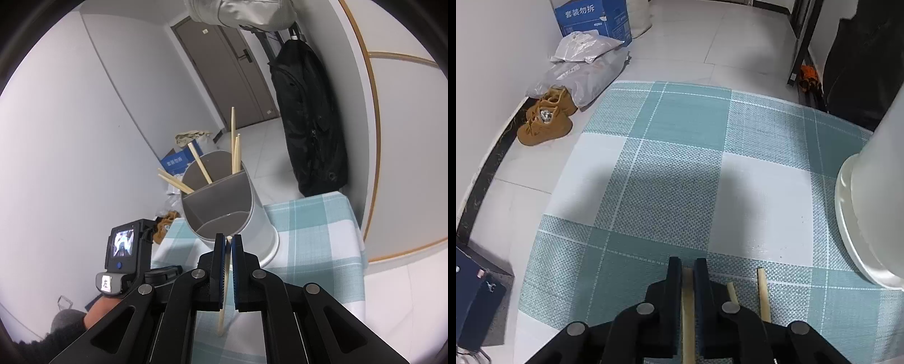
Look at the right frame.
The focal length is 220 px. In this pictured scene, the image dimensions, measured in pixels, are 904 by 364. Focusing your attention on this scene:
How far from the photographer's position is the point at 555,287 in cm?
11.3

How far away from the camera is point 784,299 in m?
0.108

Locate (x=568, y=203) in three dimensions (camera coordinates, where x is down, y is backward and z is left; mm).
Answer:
(13, -142, 78)

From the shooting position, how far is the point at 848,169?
12.8 cm

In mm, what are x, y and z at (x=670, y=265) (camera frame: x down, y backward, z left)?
(40, -103, 5)

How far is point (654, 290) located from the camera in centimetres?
8.4

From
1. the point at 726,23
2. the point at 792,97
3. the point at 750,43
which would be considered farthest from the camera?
the point at 726,23

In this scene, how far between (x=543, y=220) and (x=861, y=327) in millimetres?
240

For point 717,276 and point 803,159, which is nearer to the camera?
point 717,276

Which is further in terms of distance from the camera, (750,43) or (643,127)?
(750,43)

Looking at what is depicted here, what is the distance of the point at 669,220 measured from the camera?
135 mm

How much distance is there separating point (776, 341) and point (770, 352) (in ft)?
0.039

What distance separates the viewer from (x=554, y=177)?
661 millimetres

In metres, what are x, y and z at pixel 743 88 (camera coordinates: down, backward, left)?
(-0.390, -0.835, -0.257)

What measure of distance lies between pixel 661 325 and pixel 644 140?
13.2 cm

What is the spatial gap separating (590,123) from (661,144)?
0.230 ft

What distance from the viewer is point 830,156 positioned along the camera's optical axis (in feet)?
0.520

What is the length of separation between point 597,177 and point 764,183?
0.385ft

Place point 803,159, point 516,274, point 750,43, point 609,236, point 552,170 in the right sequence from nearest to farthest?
1. point 609,236
2. point 803,159
3. point 516,274
4. point 552,170
5. point 750,43

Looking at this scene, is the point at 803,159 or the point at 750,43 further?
the point at 750,43

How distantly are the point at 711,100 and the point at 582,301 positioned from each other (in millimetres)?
184

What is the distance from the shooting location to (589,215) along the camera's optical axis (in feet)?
0.450

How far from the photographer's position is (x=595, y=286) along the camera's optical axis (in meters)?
0.114
